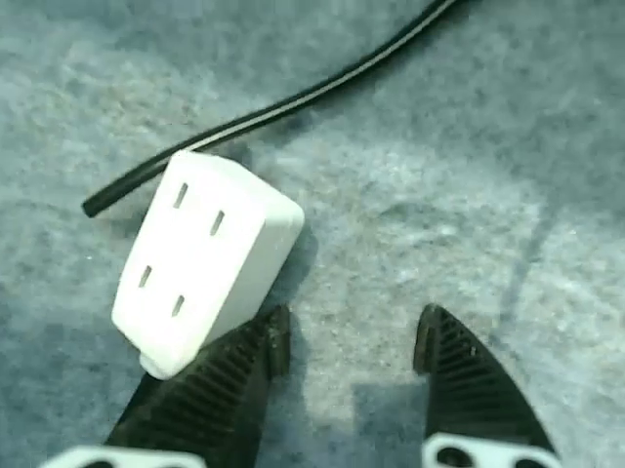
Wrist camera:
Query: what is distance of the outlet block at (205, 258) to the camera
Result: Looks like 9.7 cm.
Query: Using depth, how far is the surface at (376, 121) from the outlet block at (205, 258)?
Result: Straight line: 5.5 cm.
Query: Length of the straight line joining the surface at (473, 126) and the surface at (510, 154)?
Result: About 1.2 cm apart.
